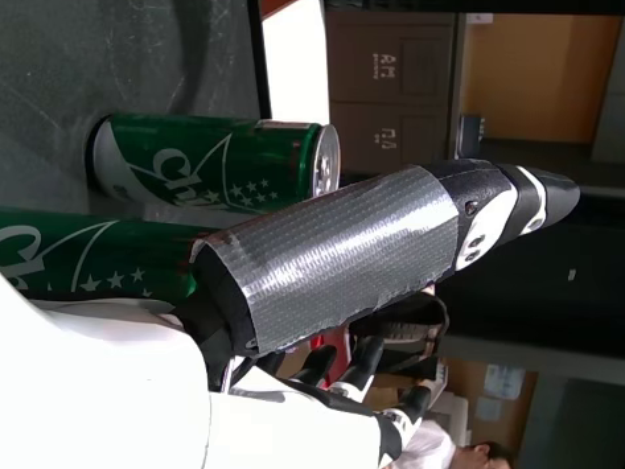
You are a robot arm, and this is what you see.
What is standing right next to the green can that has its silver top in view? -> Another green can
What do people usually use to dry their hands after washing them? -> A towel
Depth-wise, the spot at (x=69, y=42) or the spot at (x=383, y=62): which comes first? -> The spot at (x=69, y=42)
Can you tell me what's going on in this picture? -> A black and white robot hand with a grey-wrapped finger or thumb is close to two green drink cans on a dark surface, with lockers or cabinets and part of a person in the background, all seen sideways.
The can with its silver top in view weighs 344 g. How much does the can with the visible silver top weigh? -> 344 g
What's the distance from my viewpoint to the point located at (x=447, y=464)? -> Around 7.1 feet
From where this photo was taken, how far away is the spot at (x=78, y=66)? -> Around 0.9 feet
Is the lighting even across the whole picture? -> No, the white part in the lower left is very bright while much of the background is dark.
I'd like the distance from the camera to the spot at (x=584, y=64). -> Around 8.9 feet
